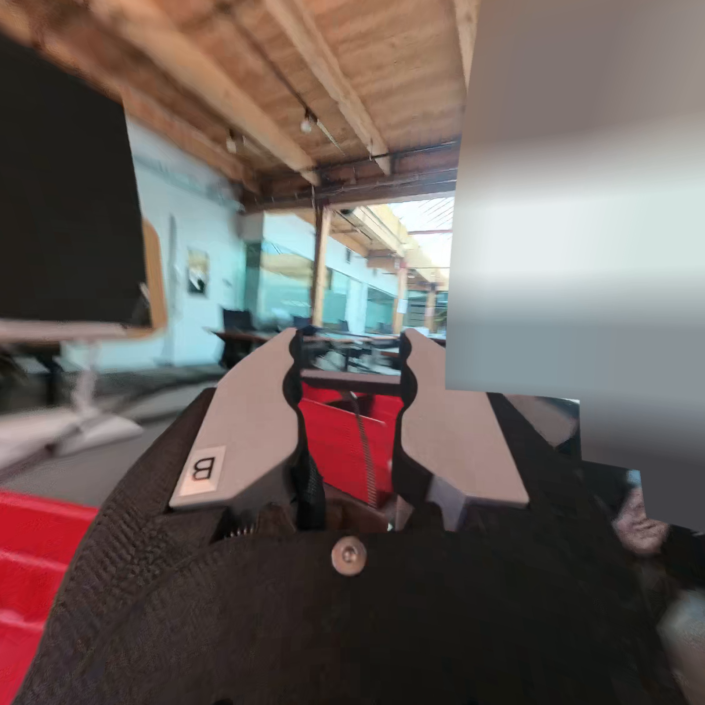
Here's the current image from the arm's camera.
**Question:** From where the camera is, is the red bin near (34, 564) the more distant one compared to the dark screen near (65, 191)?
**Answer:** no

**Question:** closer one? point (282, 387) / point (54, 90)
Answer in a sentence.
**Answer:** Of point (282, 387) and point (54, 90), the camera is closer to point (282, 387).

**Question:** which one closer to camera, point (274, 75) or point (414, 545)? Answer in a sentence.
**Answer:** Comparing how far point (274, 75) and point (414, 545) are from the camera, the nearer is point (414, 545).

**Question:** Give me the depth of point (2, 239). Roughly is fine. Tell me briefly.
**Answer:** The distance from the camera to point (2, 239) is 372 mm.

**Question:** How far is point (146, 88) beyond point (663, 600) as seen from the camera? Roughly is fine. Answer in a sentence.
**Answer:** The distance from the camera to point (146, 88) exceeds that to point (663, 600) by 3262 mm.

